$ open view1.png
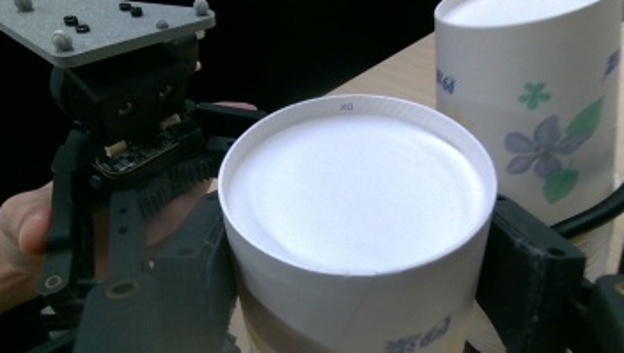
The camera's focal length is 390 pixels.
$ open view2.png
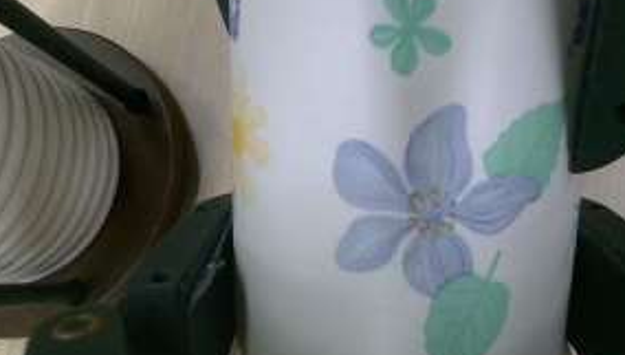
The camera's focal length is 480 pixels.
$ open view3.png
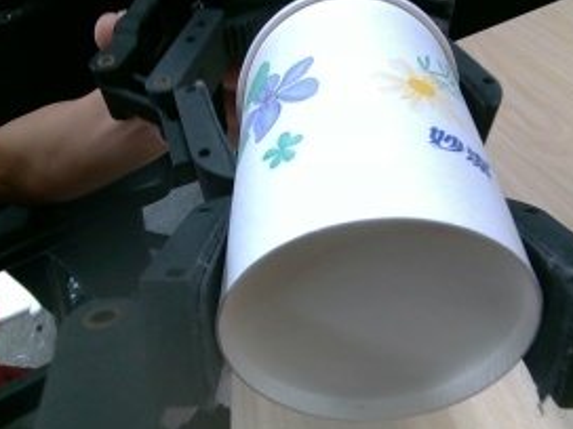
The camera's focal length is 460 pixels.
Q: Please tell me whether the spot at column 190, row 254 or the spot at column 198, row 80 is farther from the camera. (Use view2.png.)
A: The spot at column 198, row 80 lies farther out.
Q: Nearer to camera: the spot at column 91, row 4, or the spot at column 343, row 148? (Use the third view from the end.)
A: The spot at column 343, row 148 is the nearer one.
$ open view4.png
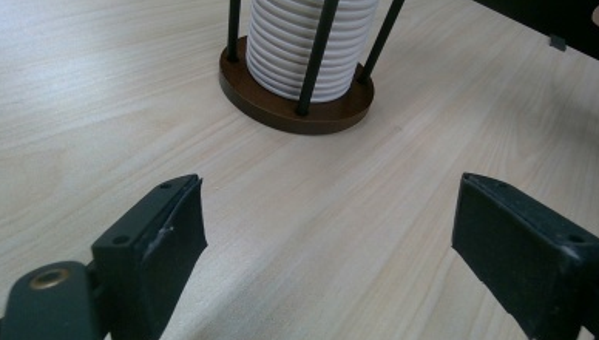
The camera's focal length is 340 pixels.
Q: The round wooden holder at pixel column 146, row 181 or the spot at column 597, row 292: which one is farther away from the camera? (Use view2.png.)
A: The more distant is the round wooden holder at pixel column 146, row 181.
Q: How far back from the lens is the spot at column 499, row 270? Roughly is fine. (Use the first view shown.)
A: 82 mm from the camera.
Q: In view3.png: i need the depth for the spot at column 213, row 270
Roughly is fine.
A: Maybe 68 mm.
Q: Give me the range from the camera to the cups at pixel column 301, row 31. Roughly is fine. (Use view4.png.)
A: About 175 mm from the camera.
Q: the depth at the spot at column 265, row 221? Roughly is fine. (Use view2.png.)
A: The camera is 62 mm from the spot at column 265, row 221.
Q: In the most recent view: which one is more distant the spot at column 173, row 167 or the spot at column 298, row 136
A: The spot at column 298, row 136 is further.
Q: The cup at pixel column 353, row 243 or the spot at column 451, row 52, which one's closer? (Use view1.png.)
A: The cup at pixel column 353, row 243 is nearer the lens.
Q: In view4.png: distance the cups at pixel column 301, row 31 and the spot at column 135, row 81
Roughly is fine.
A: My estimate is 105 mm.
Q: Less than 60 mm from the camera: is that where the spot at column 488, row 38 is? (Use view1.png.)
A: no
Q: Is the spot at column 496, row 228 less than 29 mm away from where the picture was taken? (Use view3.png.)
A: no
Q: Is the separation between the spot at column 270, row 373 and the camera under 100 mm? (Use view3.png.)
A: yes
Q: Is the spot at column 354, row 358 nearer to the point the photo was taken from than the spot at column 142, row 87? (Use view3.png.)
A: yes
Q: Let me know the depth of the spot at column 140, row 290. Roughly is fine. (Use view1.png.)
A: It's about 62 mm away.
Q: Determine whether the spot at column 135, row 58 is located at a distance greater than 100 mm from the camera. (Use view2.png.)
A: yes
